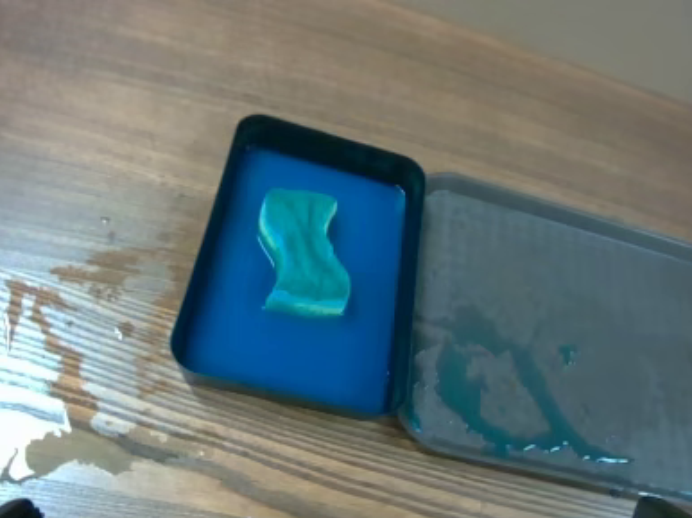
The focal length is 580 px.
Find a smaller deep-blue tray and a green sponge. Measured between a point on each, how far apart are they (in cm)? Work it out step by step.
Smaller deep-blue tray: at (330, 364), depth ≈ 49.0 cm
Green sponge: at (311, 287), depth ≈ 48.7 cm
Offset in the image plane ≈ 6.7 cm
Depth offset = 49.0 − 48.7 = 0.3 cm
Distance = √(offset in the image plane² + depth offset²) = √(6.7² + 0.3²) = 6.7 cm
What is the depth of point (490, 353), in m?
0.537
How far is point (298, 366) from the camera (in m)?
0.483
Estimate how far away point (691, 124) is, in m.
0.784
